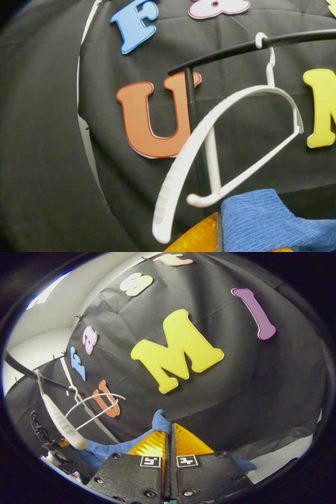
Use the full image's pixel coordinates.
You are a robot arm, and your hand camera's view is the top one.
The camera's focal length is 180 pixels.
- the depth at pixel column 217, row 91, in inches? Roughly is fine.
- 20 inches
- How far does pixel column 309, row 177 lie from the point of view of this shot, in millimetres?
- 404 millimetres
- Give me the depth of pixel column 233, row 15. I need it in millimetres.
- 455 millimetres
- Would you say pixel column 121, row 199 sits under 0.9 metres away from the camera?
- yes
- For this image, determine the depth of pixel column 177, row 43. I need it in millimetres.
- 528 millimetres
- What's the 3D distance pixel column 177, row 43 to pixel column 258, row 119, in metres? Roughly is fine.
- 0.39 metres
